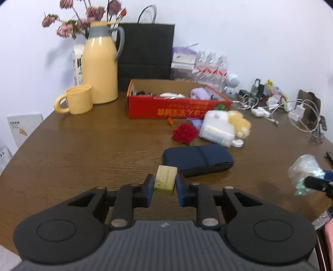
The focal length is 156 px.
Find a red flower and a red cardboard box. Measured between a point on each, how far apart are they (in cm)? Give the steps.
Red flower: pixel (184, 133), depth ≈ 35.8 cm
Red cardboard box: pixel (177, 104), depth ≈ 43.8 cm
Gap across the image ≈ 8.6 cm
Depth gap = 43.8 - 35.8 = 8.0 cm
Distance = sqrt(gap across the image^2 + depth gap^2) = sqrt(8.6^2 + 8.0^2) = 11.7 cm
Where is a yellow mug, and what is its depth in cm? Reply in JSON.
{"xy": [77, 100], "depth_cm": 42.7}
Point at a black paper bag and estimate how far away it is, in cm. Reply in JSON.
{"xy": [145, 50], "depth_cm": 59.0}
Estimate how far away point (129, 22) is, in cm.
57.8
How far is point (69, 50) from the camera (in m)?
0.608
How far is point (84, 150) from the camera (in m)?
0.309
